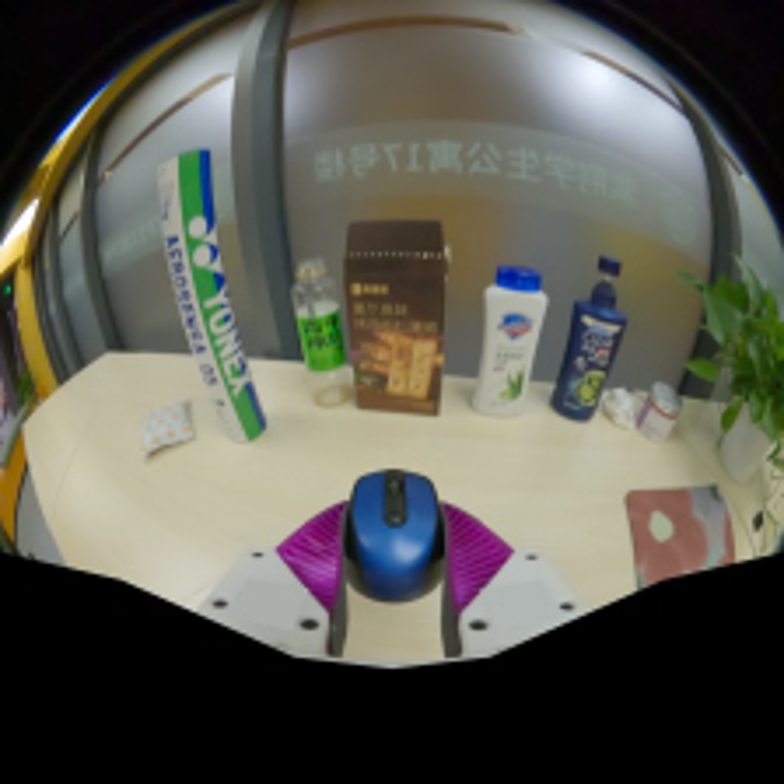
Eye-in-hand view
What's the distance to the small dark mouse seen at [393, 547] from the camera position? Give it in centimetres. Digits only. 11.1
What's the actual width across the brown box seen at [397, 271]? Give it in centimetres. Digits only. 11.3
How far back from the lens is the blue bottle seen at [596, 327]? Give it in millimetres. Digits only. 314
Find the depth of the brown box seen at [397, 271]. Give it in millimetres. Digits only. 319
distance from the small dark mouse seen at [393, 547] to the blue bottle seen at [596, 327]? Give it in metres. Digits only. 0.355
